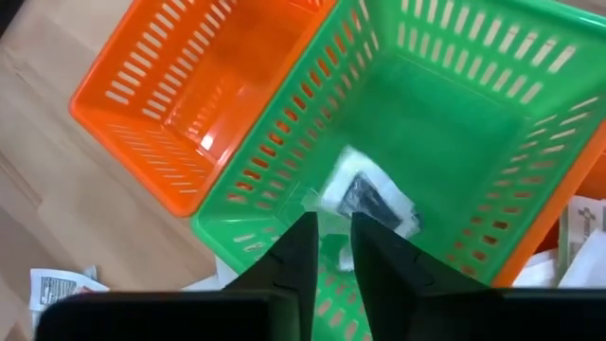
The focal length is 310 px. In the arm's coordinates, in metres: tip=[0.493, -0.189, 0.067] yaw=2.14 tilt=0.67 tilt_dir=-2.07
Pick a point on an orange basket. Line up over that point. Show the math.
Orange basket: at (199, 56)
Where the gripper would land: (369, 230)
Offset right in the picture ≈ -0.110 m
Offset up in the picture ≈ 0.119 m
Picture right, in the arm's axes = (cos(yaw), sin(yaw)) = (cos(2.14), sin(2.14)) = (-0.539, 0.842)
Picture up, in the arm's axes = (-sin(yaw), cos(yaw)) = (-0.842, -0.539)
Move = offset right × picture right + offset up × picture up = -0.110 × (-0.539, 0.842) + 0.119 × (-0.842, -0.539) = (-0.041, -0.157) m
Goal = tip + move = (0.493, -0.189) + (-0.041, -0.157) = (0.452, -0.346) m
Distance to move = √((-0.041)² + (-0.157)²) = 0.162 m
Lined up before moving (within 0.02 m)? 0.162 ≥ 0.02, so no
